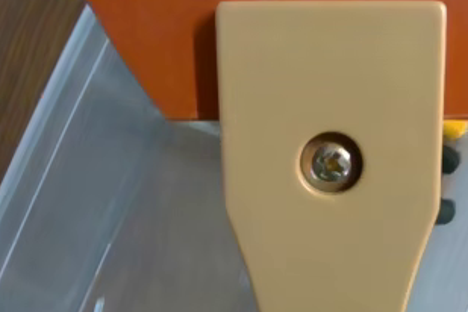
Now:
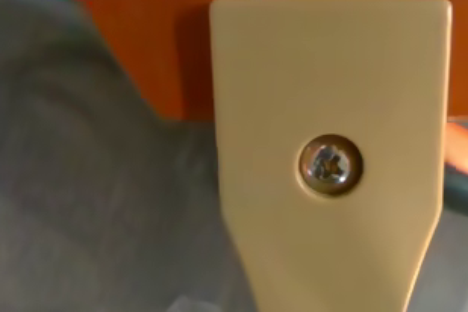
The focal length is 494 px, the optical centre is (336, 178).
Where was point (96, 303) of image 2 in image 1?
[215, 259]
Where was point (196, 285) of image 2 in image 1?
hidden
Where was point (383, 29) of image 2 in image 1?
moved
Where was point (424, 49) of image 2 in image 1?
moved
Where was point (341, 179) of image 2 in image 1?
moved
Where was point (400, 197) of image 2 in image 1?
moved
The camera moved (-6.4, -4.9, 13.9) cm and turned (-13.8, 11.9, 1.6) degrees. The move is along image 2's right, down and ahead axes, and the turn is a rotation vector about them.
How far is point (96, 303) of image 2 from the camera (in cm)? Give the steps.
Same point in image 1: (215, 259)
Lens distortion: small
With the camera's turn undone = (215, 259) rotated by (13.8, -11.9, -1.6) degrees = (101, 145)
Shift in y = 145 - 303 = -158 px
Pixels from centre = 145 - 178 = -33 px
Depth = (focal length × move down - pixels from centre × move ahead) / shift = (494 × (-4.9) - (-33) × 13.9) / (-158) = (-2420.6 - (-458.7)) / (-158) = -1961.9 / (-158) = 12.4 cm
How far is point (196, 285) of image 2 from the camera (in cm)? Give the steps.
Same point in image 1: hidden, so can't triangulate
Depth by eye ≈ 13.0 cm
